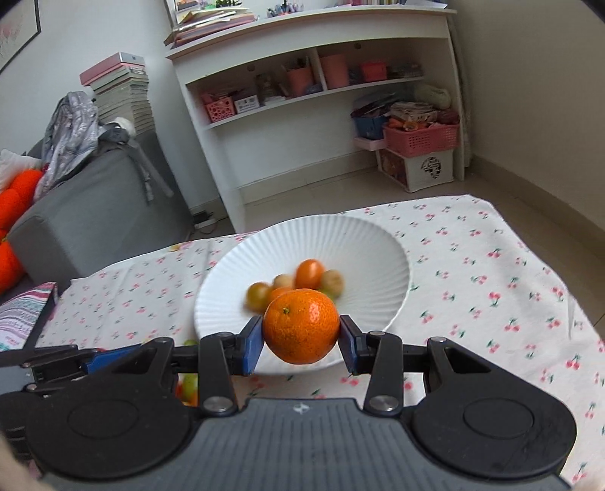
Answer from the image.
Query: Of the mandarin near [301, 323] and the white ribbed plate near [373, 263], which sits deeper in the scene?
Options: the white ribbed plate | the mandarin
Result: the white ribbed plate
Query: Give me the width of the mandarin near [301, 323], please.
Options: 3.6 cm | 7.3 cm | 15.0 cm
Result: 3.6 cm
